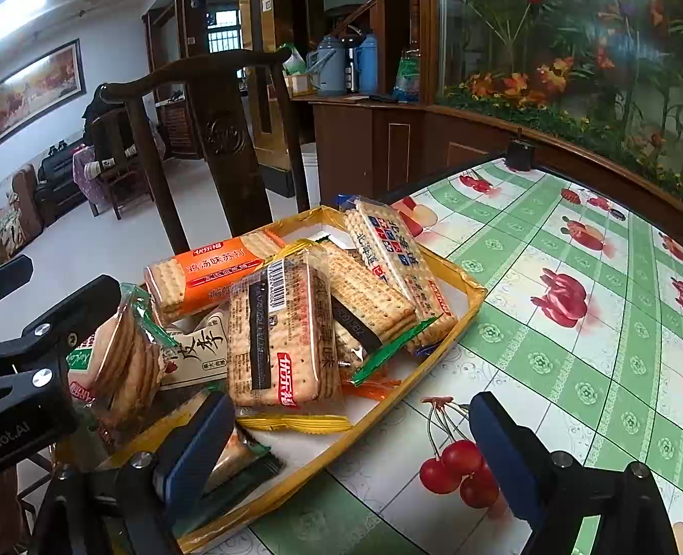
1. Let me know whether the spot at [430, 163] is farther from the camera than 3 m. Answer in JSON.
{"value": false}
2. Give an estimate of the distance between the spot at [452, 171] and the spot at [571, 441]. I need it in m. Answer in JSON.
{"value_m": 0.415}
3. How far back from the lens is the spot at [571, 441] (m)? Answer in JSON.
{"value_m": 0.147}
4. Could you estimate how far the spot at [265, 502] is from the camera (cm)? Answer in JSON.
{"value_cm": 9.9}
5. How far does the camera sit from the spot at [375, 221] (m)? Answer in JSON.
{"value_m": 0.207}
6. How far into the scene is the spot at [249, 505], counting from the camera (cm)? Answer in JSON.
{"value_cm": 9.8}
